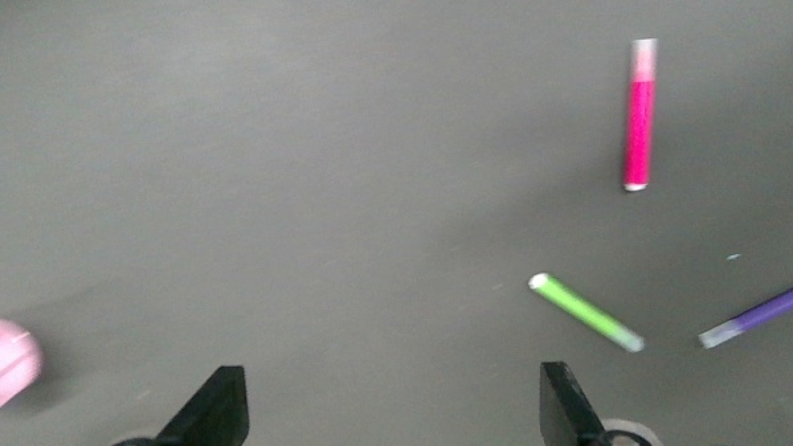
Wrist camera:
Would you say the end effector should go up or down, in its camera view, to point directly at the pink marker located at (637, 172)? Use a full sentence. To be aimed dead at the pink marker located at (637, 172), I should move in my camera view up.
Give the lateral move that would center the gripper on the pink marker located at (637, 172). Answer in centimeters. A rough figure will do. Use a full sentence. Measured sideways from the fingers, the position of the pink marker located at (637, 172) is 20 centimetres right.
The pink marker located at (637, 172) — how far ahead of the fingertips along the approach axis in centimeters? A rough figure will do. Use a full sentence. The along-axis distance from the fingertips to the pink marker located at (637, 172) works out to 30 centimetres.
